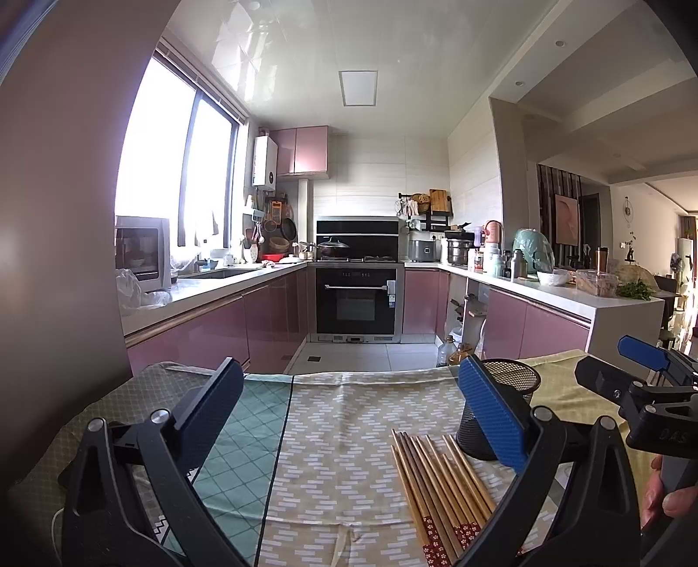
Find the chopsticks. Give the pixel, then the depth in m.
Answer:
(441, 484), 0.203 m

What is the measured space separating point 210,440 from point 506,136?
234.2 centimetres

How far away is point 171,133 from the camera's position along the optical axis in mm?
1261

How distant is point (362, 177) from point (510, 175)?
1.704m

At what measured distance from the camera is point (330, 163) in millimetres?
2909

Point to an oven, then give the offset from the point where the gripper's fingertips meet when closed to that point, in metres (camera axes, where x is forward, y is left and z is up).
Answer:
[356,300], offset (2.414, -0.052, -0.137)

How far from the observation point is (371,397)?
385 millimetres

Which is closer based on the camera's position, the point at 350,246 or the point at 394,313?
the point at 394,313

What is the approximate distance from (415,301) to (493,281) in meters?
1.236

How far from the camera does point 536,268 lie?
1.481 meters

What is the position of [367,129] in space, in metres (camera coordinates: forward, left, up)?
(2.692, -0.185, 1.731)

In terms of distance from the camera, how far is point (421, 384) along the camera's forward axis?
1.352ft

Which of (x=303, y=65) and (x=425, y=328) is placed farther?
(x=425, y=328)

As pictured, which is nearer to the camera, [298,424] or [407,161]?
[298,424]

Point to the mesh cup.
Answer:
(476, 435)

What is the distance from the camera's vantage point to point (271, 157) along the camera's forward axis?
2487 mm

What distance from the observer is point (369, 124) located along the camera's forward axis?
8.369 ft

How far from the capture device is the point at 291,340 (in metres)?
2.043

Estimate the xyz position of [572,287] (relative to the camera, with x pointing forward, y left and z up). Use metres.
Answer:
(0.928, -1.022, -0.021)

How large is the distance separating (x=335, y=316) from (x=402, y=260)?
94.1cm
